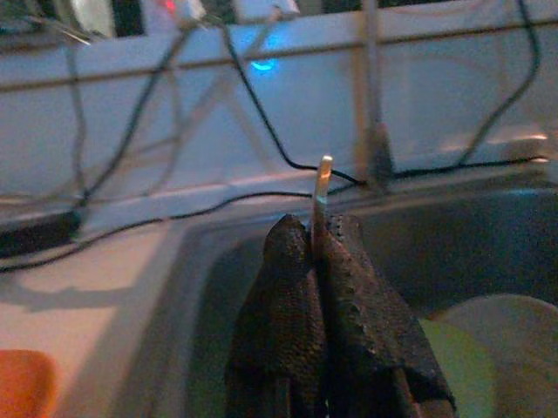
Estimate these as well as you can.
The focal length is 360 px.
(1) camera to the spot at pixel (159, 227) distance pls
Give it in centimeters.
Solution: 45.0 centimeters
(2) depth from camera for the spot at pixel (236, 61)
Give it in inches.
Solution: 16.5 inches
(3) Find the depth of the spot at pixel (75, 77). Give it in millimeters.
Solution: 406 millimeters
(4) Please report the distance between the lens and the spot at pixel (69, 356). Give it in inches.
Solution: 9.2 inches
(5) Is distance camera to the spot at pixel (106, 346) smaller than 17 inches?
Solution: yep
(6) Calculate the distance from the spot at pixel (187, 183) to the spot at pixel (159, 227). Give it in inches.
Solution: 2.8 inches
